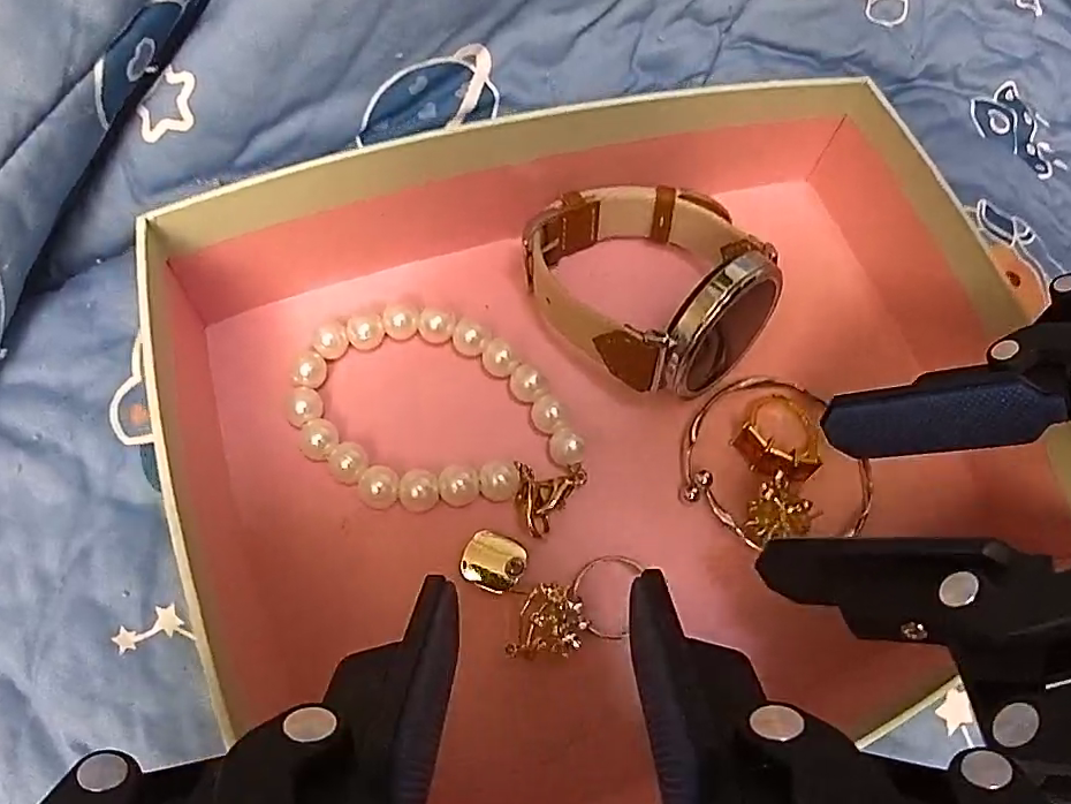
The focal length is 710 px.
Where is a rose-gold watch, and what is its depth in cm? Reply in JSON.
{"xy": [678, 358], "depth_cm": 15.6}
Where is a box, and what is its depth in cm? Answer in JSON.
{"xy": [295, 577], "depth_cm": 15.2}
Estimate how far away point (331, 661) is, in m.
0.146
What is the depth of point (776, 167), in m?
0.205
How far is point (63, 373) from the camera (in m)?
0.155
